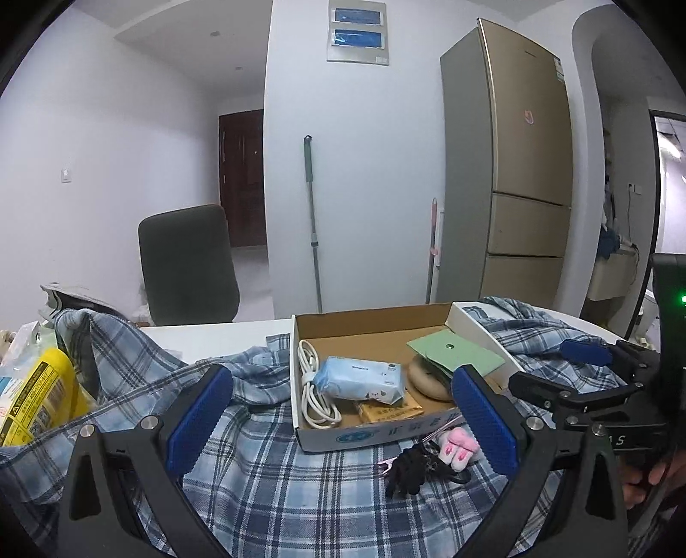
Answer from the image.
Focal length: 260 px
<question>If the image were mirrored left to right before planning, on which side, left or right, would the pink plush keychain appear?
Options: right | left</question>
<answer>left</answer>
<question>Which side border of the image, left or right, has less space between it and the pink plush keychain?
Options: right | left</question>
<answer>right</answer>
